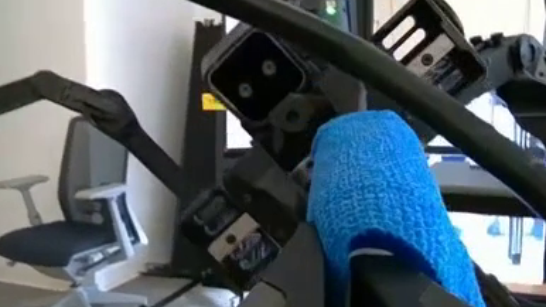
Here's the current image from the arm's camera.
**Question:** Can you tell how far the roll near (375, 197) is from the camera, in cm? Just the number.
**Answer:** 9.1

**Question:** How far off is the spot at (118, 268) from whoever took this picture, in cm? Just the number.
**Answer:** 291.8

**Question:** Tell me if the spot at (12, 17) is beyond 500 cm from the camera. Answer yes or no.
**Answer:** No.

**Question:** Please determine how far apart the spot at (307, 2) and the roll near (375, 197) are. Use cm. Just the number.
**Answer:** 24.0

